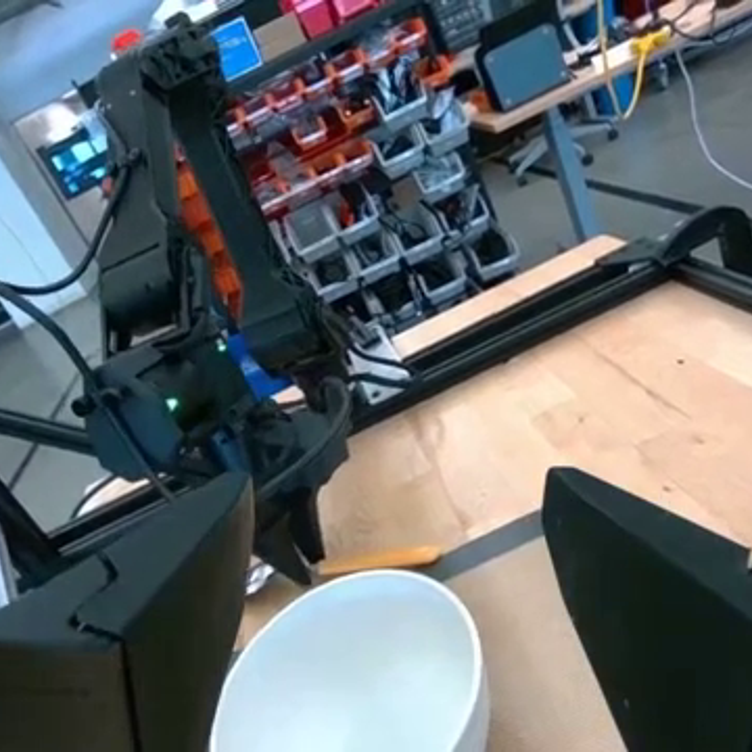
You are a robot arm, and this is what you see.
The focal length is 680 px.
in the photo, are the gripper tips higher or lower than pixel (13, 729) The gripper tips are higher in the photo.
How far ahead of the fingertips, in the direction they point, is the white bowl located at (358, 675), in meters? 0.225 m or so.
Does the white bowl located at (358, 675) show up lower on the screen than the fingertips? Yes.
